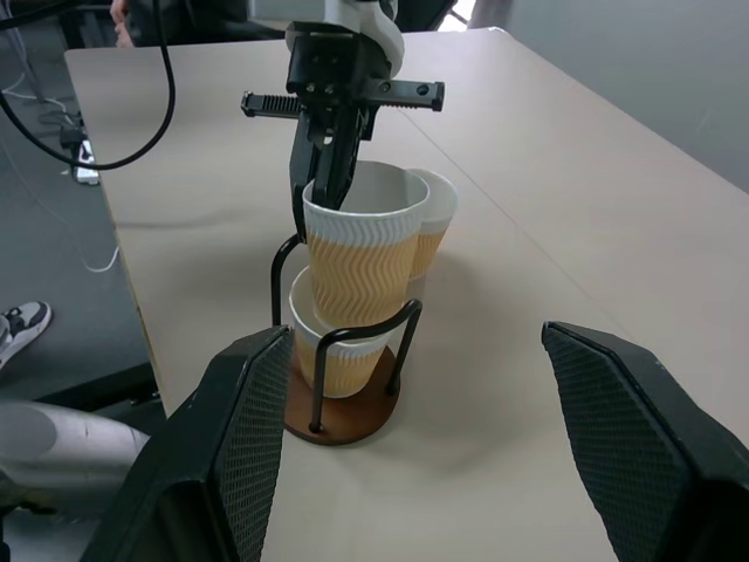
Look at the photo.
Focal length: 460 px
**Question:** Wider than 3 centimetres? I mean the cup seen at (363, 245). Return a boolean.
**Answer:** True

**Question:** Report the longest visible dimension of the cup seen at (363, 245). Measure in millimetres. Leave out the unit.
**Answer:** 104

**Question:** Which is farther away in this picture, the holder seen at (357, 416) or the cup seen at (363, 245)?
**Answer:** holder

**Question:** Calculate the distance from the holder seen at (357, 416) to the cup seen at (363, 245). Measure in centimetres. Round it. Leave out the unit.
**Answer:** 16

